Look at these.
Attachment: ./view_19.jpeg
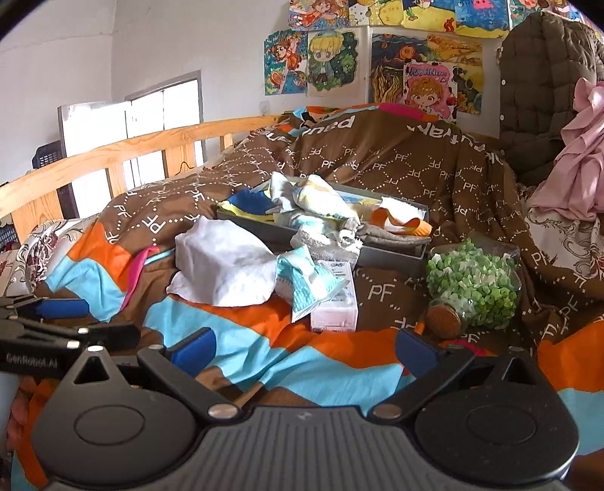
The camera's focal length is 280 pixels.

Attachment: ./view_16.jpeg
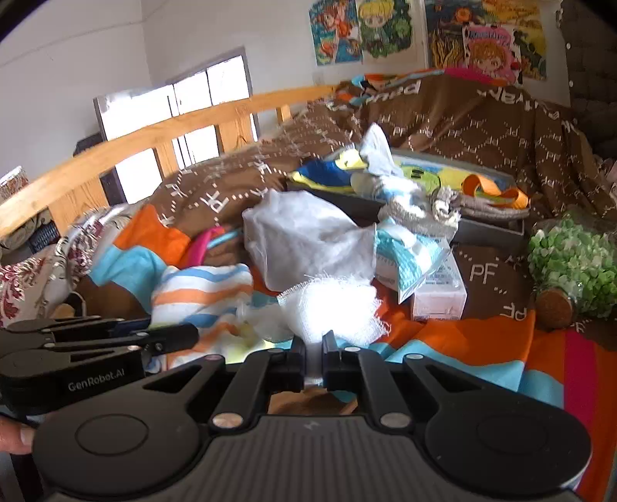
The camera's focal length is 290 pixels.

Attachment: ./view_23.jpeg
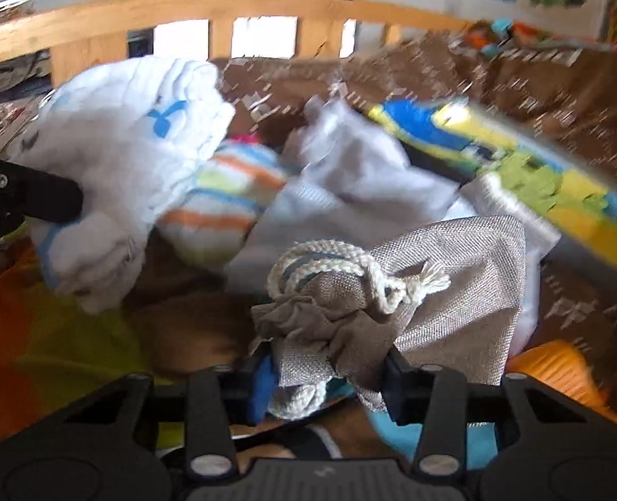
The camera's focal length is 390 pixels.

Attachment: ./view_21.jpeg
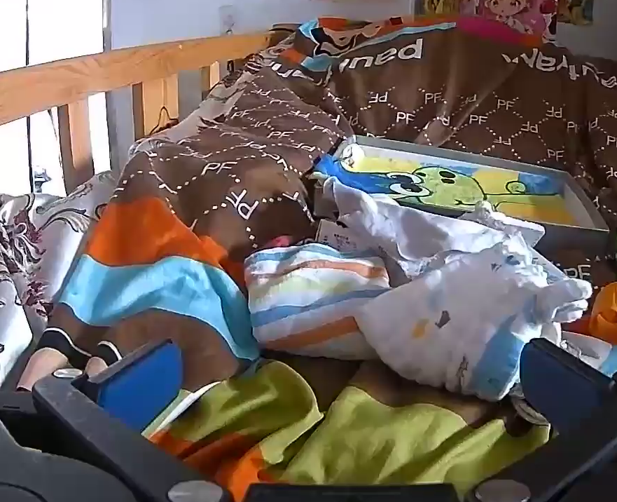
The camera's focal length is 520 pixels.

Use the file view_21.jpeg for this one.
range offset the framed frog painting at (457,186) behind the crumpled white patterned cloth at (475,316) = 42.1 centimeters
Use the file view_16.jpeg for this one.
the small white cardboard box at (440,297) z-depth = 24.2 centimeters
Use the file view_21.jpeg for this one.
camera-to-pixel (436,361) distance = 31.3 centimeters
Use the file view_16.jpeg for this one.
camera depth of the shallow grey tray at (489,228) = 29.2 centimeters
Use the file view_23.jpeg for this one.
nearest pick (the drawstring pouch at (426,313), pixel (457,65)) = The drawstring pouch at (426,313)
